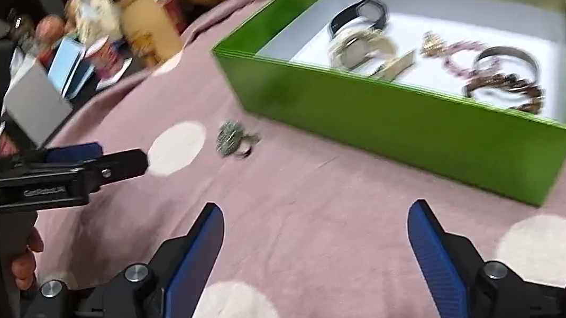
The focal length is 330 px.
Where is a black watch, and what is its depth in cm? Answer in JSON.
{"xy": [371, 9], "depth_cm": 35.6}
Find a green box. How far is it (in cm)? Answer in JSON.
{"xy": [512, 154], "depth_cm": 15.8}
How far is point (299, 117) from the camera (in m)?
0.26
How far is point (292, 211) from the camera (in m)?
0.22
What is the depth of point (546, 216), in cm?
16.7
